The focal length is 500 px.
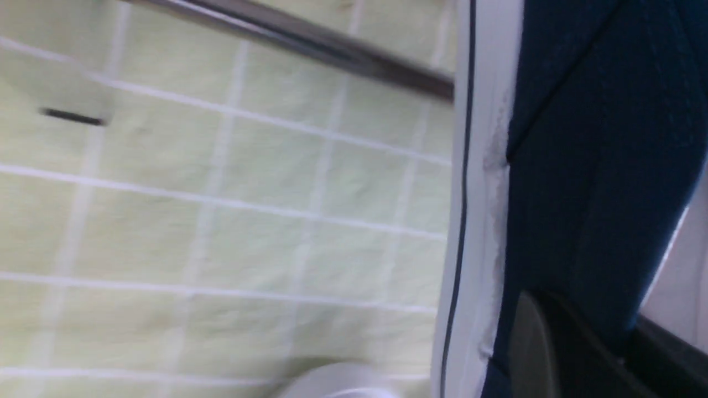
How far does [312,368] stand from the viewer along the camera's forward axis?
0.818 ft

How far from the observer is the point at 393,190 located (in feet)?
0.861

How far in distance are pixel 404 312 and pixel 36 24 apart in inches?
8.29

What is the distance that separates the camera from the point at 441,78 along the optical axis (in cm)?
26.8

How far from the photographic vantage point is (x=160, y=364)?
0.216 m

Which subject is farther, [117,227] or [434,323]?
[434,323]

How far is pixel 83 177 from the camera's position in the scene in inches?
7.76

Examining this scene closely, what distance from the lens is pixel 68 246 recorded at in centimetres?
19.7

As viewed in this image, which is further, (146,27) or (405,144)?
(405,144)

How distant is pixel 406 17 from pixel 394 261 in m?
0.127

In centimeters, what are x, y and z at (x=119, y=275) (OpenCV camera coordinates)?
(-9.7, 2.9, 20.6)

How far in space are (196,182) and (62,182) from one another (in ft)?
0.164

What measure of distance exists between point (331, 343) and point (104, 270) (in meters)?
0.111

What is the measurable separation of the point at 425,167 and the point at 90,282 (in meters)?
0.167

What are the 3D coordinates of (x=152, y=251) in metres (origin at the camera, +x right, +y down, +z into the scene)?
(-0.086, 0.020, 0.211)

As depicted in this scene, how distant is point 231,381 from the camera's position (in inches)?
9.09

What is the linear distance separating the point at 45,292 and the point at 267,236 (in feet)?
0.296

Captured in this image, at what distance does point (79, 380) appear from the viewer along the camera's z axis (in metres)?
0.203

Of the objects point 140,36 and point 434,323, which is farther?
point 434,323

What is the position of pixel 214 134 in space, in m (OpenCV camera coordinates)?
(-0.062, -0.031, 0.218)

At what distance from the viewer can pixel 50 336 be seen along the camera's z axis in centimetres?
19.7
